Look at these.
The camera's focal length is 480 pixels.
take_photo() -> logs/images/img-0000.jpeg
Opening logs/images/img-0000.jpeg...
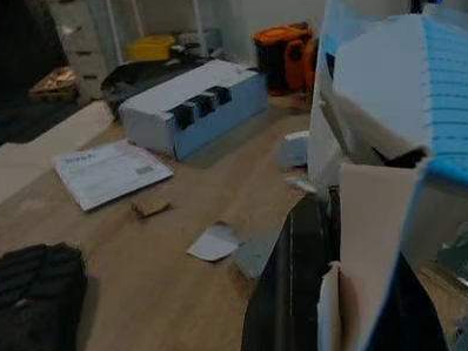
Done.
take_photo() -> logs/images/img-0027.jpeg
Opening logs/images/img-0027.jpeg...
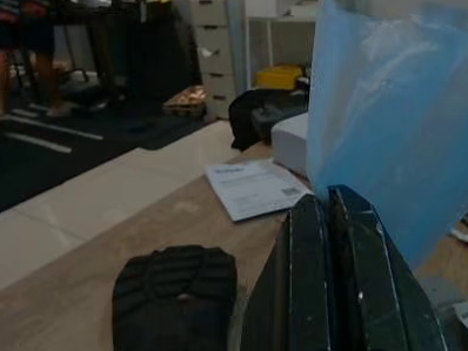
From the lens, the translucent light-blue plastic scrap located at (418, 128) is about 117 mm away.
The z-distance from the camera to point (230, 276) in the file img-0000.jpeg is 383 mm.
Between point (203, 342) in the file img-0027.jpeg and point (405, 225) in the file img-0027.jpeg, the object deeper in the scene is point (203, 342) in the file img-0027.jpeg.
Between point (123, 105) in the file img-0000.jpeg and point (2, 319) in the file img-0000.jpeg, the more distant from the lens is point (123, 105) in the file img-0000.jpeg.
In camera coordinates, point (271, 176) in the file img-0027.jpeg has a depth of 578 mm.
